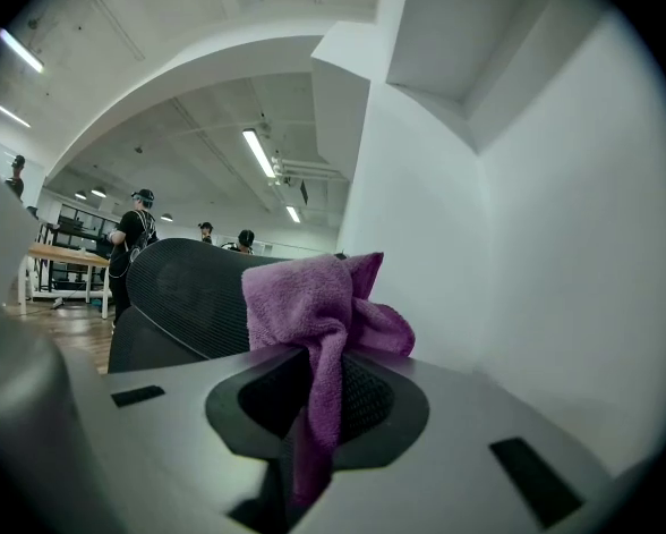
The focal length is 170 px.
I'd like to know which is nearer the camera: the headrest seen at column 186, row 293 or pixel column 339, row 364. Pixel column 339, row 364
Could you figure out which of the cloth seen at column 316, row 310 and pixel column 240, row 331 is farther away? Pixel column 240, row 331
What's the range from the camera to pixel column 361, row 354, in inches? No need to be exact. 3 inches
In this image, which is closer: pixel column 266, row 315 or pixel column 201, row 162? Pixel column 266, row 315
How long would a straight line from the cloth seen at column 316, row 310 to the headrest seen at column 186, row 293 be, in inches? No need to be exact. 9 inches
From the camera, how far is pixel column 370, row 350, in inches? No need to be exact. 4 inches
I want to know how far pixel column 342, row 401 is from the camera. Measure in inches. No need to be exact. 4 inches
